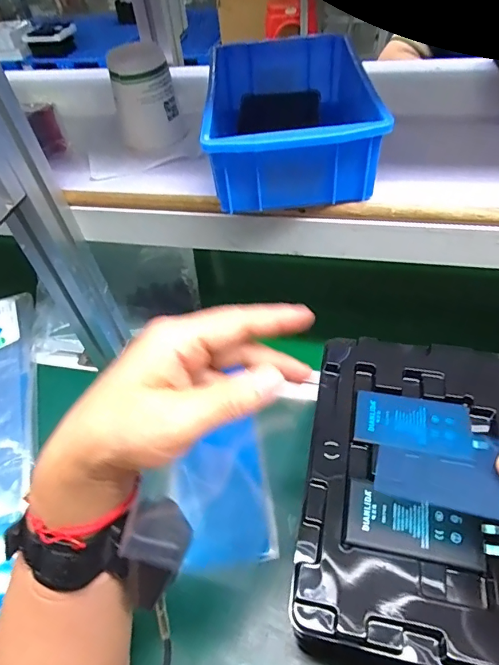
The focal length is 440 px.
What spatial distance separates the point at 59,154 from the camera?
0.43m

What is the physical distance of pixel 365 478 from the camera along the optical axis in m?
0.31

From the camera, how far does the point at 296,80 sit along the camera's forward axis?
0.44 meters

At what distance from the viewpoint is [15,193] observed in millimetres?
343

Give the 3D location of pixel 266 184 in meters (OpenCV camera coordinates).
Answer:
(0.013, -0.110, 0.329)

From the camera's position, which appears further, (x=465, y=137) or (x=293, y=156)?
(x=465, y=137)

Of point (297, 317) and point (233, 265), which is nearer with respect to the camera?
point (297, 317)

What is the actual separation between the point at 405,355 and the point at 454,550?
5.91 inches

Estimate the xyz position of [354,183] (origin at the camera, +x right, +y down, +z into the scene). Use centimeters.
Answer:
(7.8, -11.1, 33.0)

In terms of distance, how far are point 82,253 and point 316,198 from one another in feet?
0.77

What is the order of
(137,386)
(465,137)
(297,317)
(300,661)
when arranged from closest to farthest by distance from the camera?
(137,386), (297,317), (300,661), (465,137)

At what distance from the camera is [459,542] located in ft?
0.92

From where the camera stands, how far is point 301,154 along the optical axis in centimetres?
31.1

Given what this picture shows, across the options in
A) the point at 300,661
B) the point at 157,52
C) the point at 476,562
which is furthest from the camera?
the point at 157,52

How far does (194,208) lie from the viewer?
1.255ft

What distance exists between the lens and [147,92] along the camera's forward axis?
1.291 feet

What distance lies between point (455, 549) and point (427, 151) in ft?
1.29

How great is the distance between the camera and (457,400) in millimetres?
342

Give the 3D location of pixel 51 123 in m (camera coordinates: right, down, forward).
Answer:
(-0.186, -0.196, 0.415)

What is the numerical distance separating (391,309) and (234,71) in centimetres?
39.4

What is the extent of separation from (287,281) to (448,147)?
1.563ft

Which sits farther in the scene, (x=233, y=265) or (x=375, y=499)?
(x=233, y=265)

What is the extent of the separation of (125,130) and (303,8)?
7.729 feet
